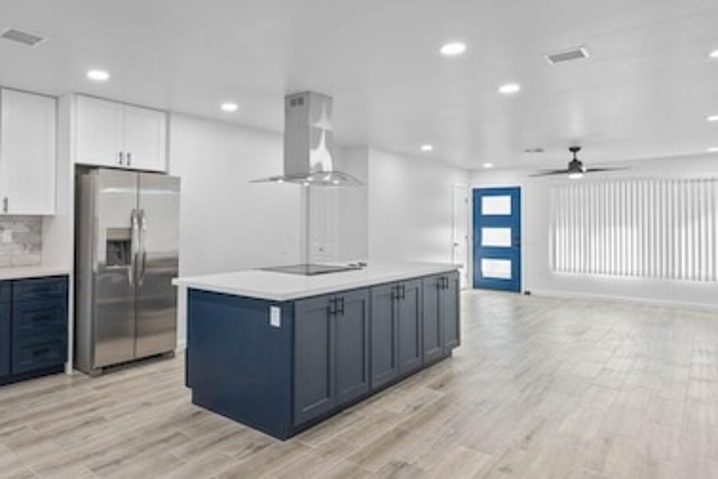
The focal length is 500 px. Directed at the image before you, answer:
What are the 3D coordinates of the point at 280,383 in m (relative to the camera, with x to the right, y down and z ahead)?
(-0.52, 0.91, 3.17)

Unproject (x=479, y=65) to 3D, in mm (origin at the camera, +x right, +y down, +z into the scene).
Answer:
(846, -1276, 3712)

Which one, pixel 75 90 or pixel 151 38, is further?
pixel 75 90

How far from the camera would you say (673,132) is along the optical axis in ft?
21.1

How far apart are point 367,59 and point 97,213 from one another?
8.84 ft

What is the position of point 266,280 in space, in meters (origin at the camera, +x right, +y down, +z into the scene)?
(-0.71, 0.30, 3.65)

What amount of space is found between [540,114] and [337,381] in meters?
3.53

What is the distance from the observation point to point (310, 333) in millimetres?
3287

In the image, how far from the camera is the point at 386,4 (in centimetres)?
263

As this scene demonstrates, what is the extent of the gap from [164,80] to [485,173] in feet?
26.0

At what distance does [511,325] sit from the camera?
7.03 m

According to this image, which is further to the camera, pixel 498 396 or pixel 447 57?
pixel 498 396

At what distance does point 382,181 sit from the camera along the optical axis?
25.4 feet

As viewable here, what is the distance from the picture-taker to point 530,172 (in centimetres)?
1002

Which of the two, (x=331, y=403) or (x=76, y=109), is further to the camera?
(x=76, y=109)

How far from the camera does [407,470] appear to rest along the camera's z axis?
2.90 metres

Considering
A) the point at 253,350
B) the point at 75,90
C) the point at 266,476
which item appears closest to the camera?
the point at 266,476

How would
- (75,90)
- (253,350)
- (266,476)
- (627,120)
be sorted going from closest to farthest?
(266,476), (253,350), (75,90), (627,120)

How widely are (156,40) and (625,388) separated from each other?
4.57m

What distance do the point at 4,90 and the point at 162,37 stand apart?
2087mm

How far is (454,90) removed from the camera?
4377 mm

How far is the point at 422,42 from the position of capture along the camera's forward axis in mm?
3203

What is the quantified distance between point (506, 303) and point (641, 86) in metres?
5.16
